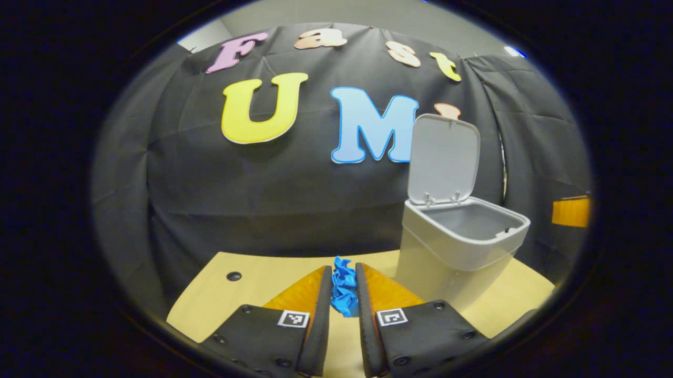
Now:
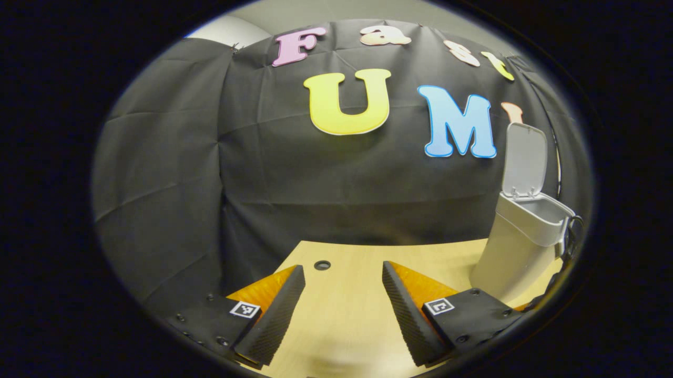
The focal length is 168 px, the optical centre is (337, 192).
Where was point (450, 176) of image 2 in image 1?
[364, 183]
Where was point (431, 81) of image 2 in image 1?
[351, 82]
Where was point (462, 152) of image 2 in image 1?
[377, 157]
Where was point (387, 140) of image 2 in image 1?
[295, 147]
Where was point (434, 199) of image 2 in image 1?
[346, 207]
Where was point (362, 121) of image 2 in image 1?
[267, 128]
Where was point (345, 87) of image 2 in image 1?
[259, 94]
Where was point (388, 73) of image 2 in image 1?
[305, 77]
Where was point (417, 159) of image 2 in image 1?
[325, 166]
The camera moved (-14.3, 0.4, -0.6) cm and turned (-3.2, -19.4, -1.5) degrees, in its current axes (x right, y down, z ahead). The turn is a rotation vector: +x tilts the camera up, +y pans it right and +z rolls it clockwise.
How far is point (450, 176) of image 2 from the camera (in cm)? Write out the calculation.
Same point in image 1: (364, 183)
Lens distortion: too large to triangulate
Depth ≈ 54.6 cm
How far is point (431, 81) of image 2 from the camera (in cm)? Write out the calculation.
Same point in image 1: (351, 82)
Lens distortion: too large to triangulate
Depth ≈ 46.2 cm
